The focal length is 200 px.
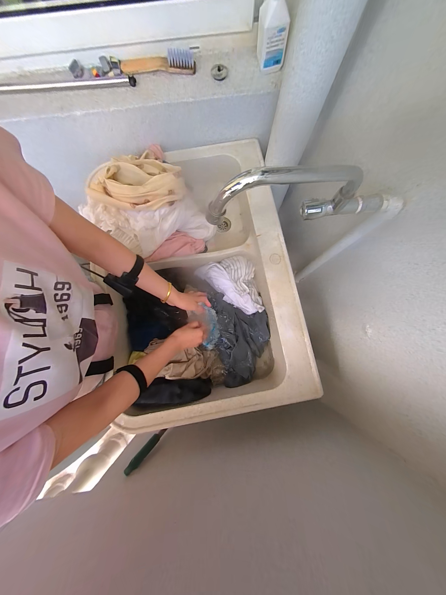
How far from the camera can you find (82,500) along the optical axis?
40.4 centimetres

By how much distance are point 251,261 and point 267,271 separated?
0.128 metres

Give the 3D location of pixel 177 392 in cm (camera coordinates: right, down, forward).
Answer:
(-12.9, 26.8, 56.2)

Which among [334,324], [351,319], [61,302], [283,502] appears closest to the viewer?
[61,302]

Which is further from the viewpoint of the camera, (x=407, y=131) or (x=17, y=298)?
(x=407, y=131)

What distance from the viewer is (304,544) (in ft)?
0.929

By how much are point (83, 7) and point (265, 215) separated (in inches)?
25.42

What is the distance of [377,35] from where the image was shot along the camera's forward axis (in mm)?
358

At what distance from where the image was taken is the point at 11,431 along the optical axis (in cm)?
20.4

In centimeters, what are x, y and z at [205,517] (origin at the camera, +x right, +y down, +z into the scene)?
(-2.9, 36.9, 33.4)

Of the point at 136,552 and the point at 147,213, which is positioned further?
the point at 147,213

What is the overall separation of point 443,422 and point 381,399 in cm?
13.1

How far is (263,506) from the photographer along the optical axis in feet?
1.149

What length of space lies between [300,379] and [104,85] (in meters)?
0.974

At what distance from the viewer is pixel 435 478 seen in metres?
0.346

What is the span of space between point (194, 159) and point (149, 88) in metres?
0.200

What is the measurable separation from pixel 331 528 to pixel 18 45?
1.214m

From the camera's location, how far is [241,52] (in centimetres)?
56.8

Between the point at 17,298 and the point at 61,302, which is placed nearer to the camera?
the point at 17,298

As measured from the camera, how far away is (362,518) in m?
0.319

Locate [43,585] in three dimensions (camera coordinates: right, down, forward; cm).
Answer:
(-24.3, 38.9, 26.8)

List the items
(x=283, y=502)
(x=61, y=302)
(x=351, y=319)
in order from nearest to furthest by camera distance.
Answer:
(x=61, y=302) < (x=283, y=502) < (x=351, y=319)

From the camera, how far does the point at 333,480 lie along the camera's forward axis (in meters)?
0.402
